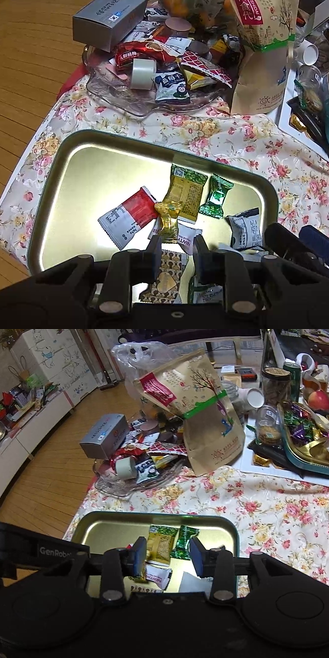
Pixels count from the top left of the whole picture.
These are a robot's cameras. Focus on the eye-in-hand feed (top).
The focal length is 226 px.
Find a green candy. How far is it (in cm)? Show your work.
Position in the image: (215, 199)
Edges: (210, 216), (222, 177)
Apparent span = sqrt((222 - 210)**2 + (216 - 177)**2) = 41 px
Actual span ~ 5.7 cm
Depth = focal length * actual span / apparent span = 226 * 5.7 / 41 = 31.4 cm
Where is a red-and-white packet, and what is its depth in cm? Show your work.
Position in the image: (131, 216)
Edges: (107, 235), (155, 200)
Apparent span = sqrt((155 - 107)**2 + (235 - 200)**2) = 59 px
Actual span ~ 7.5 cm
Depth = focal length * actual span / apparent span = 226 * 7.5 / 59 = 28.7 cm
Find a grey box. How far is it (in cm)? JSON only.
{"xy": [109, 18], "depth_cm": 25.5}
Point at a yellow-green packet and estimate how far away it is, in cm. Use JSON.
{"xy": [184, 193], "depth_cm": 29.4}
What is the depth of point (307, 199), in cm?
34.9
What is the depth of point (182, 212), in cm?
29.2
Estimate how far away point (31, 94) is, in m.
0.627
